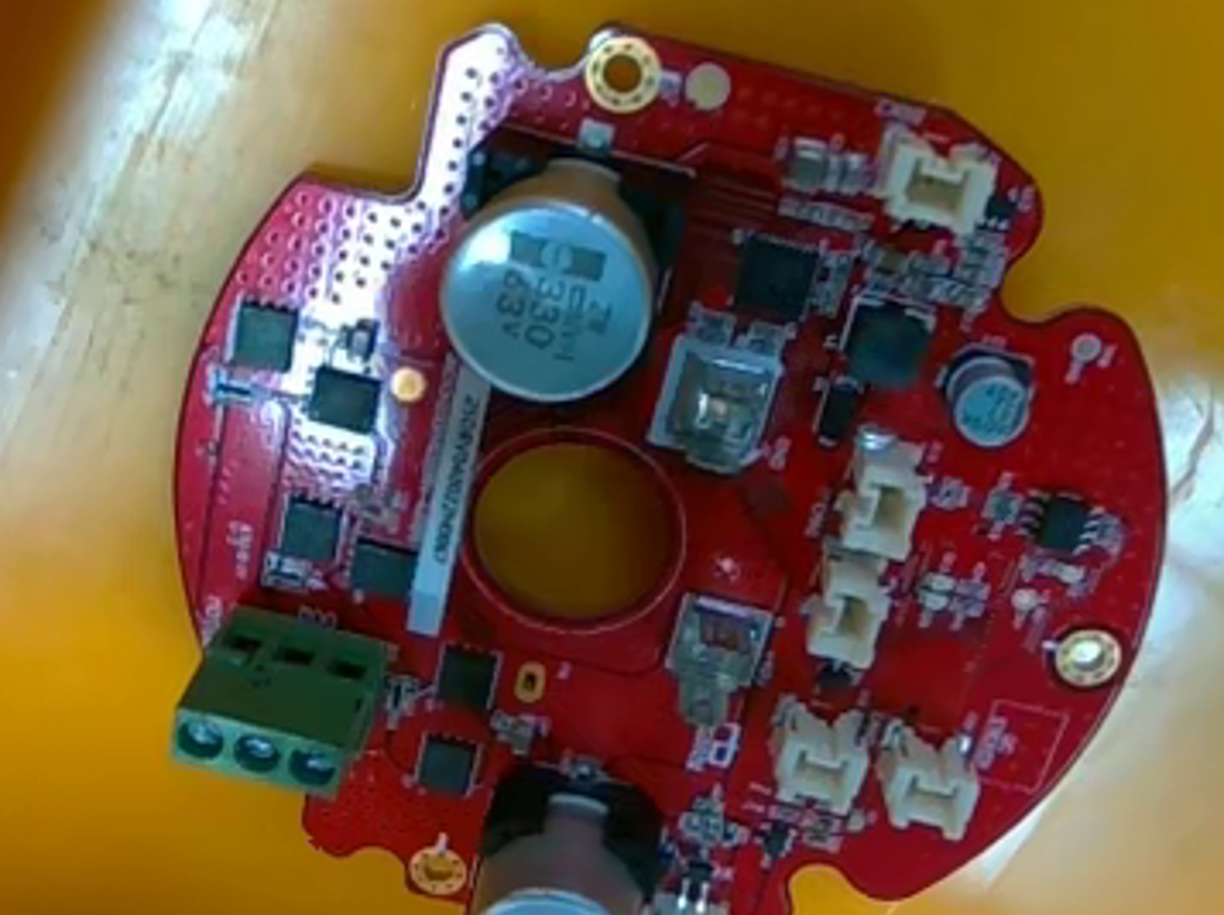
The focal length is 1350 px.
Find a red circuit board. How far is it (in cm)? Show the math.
Position in the image: (978, 618)
Edge pixels: (183, 407), (1157, 569)
Size in the image = sqrt((1157 - 183)^2 + (569 - 407)^2) = 987 px
True size: about 9.1 cm
Distance from the camera = focal length * true size / size in the image = 1350 * 9.1 / 987 = 12.4 cm
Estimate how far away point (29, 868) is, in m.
0.144
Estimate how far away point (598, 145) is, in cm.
11.2
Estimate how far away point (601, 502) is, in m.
0.125
